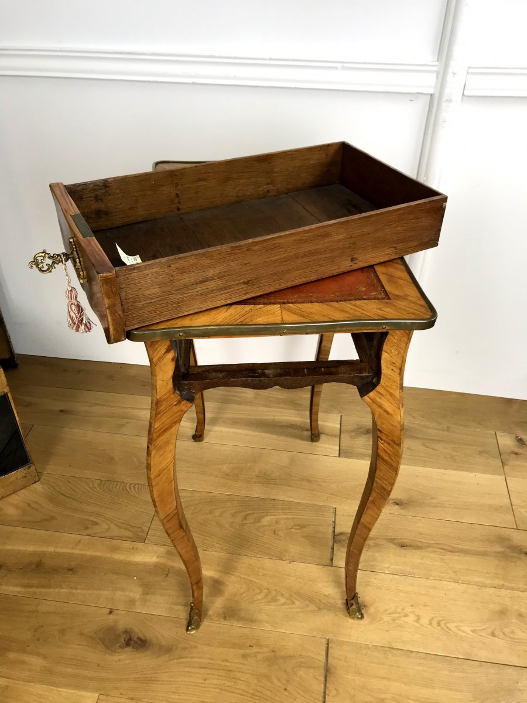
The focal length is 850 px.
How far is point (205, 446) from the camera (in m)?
1.66
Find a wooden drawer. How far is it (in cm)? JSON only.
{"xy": [238, 229], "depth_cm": 116.4}
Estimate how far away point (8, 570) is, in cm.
141.3
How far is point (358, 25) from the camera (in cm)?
139.3
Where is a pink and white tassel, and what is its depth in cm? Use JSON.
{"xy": [75, 307], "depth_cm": 108.9}
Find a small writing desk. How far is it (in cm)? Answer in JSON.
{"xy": [291, 312], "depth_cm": 103.3}
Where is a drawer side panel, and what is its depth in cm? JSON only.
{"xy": [273, 260], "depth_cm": 103.2}
